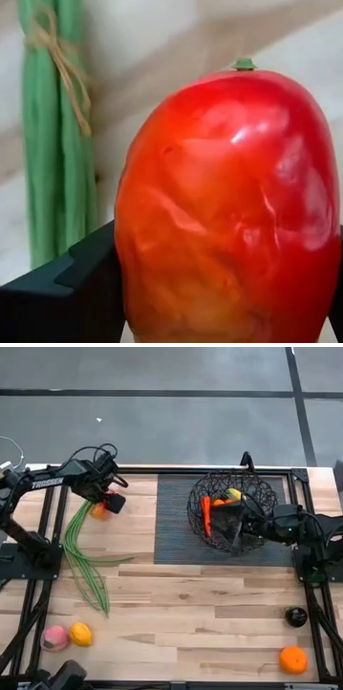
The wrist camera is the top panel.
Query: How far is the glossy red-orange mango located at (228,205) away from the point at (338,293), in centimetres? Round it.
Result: 4cm
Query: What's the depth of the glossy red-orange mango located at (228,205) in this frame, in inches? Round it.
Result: 3in
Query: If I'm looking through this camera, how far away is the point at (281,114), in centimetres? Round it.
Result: 7cm
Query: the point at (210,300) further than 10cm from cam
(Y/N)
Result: N
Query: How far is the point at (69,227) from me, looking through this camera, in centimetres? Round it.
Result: 14cm
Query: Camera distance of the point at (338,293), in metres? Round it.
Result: 0.08m
